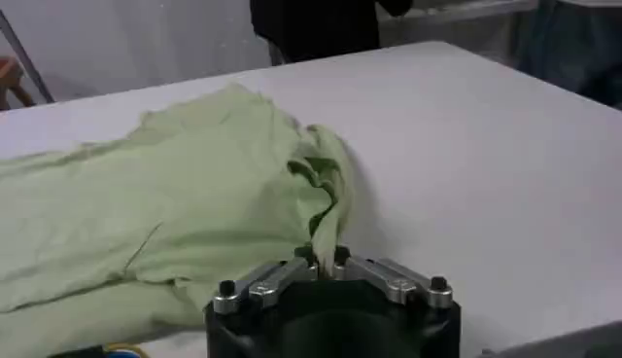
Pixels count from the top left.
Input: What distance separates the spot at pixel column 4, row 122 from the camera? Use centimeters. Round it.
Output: 49 cm
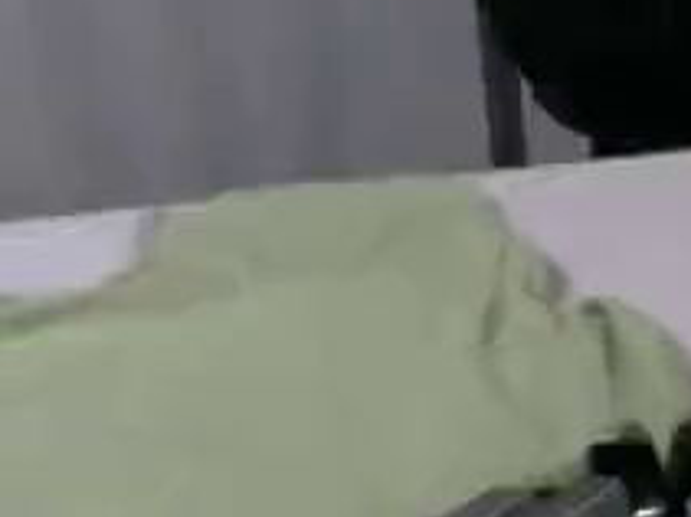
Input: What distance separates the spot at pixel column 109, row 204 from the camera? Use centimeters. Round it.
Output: 205 cm
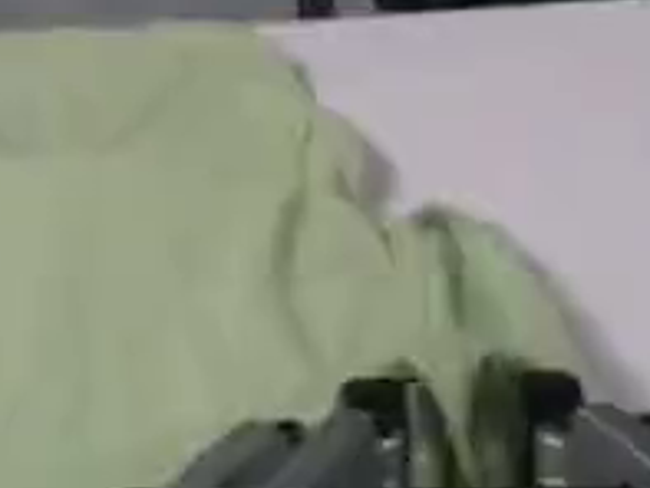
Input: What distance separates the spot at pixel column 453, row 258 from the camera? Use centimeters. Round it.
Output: 33 cm
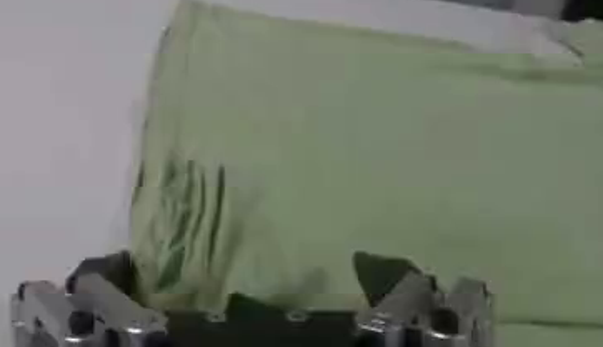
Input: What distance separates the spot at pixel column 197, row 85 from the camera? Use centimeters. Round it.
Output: 35 cm
